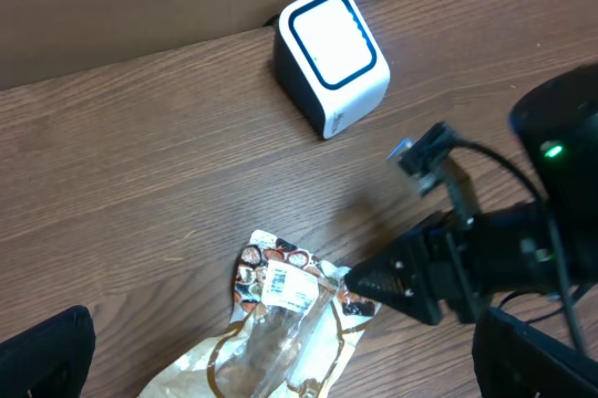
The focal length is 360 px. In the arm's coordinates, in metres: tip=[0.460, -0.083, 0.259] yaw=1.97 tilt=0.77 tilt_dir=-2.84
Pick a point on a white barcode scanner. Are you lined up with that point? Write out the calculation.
White barcode scanner: at (332, 70)
Going straight down, the gripper lands at: (250, 318)
Error right in the image ≈ 0.070 m
Error up in the image ≈ 0.233 m
Image right, in the arm's axes = (cos(yaw), sin(yaw)) = (cos(1.97), sin(1.97)) = (-0.389, 0.921)
Image up, in the arm's axes = (-sin(yaw), cos(yaw)) = (-0.921, -0.389)
Move = error right × image right + error up × image up = 0.070 × (-0.389, 0.921) + 0.233 × (-0.921, -0.389) = (-0.242, -0.026) m
Goal = tip + move = (0.460, -0.083) + (-0.242, -0.026) = (0.218, -0.109) m
Length of the move = √((-0.242)² + (-0.026)²) = 0.243 m
Lined up (within 0.02 m)? 0.243 ≥ 0.02, so no
